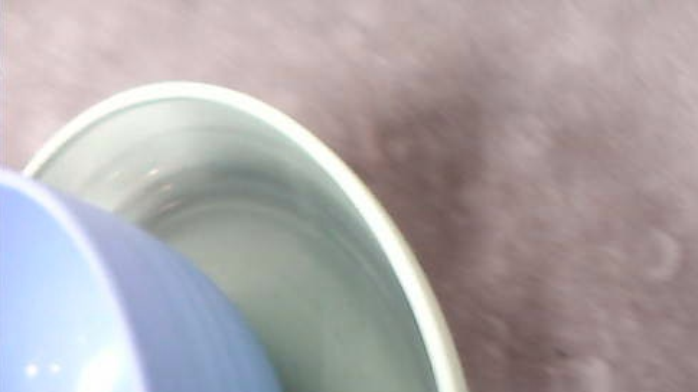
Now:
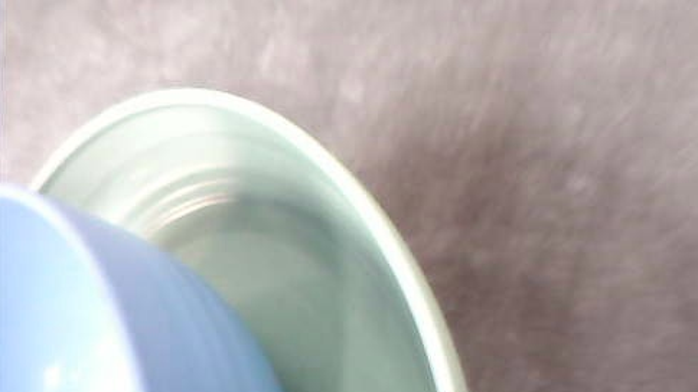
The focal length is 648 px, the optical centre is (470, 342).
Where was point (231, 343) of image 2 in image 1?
moved
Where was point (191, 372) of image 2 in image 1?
moved
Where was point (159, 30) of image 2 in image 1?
out of view
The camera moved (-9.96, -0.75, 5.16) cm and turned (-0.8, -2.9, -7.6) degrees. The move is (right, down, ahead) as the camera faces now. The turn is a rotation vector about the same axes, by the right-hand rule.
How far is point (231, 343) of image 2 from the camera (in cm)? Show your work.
In image 1: it moved, so can't triangulate
Depth by eye ≈ 15.7 cm
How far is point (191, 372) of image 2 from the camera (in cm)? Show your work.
In image 1: it moved, so can't triangulate
Depth by eye ≈ 13.8 cm
